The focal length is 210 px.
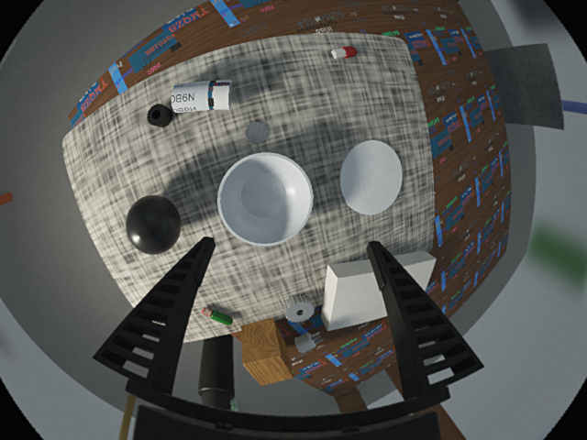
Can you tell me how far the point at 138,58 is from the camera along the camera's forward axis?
0.150m

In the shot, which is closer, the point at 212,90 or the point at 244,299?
the point at 212,90

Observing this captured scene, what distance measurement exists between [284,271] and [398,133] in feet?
0.847

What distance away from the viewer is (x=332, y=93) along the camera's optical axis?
0.220 meters

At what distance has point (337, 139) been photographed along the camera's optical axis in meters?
0.241

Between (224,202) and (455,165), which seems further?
(455,165)

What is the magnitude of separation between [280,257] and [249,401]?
2620 millimetres

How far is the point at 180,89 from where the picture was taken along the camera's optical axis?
0.516 feet

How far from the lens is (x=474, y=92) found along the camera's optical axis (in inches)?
10.18

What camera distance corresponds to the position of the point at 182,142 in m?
0.203

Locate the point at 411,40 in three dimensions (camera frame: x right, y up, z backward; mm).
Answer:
(193, 293, -208)

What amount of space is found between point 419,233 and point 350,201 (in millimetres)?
165

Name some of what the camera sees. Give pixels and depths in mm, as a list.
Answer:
- ball [153,225]: 167 mm
- plug [217,316]: 272 mm
- coaster [371,177]: 262 mm
- gear [155,114]: 172 mm
- coin [256,132]: 217 mm
- bowl [265,199]: 242 mm

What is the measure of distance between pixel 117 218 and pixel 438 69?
22.03 inches

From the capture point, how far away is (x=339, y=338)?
36.5cm

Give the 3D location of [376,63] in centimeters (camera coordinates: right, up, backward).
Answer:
(11.6, 21.8, -21.5)

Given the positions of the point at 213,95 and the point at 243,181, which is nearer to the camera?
the point at 213,95

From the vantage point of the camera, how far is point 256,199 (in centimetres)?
24.0
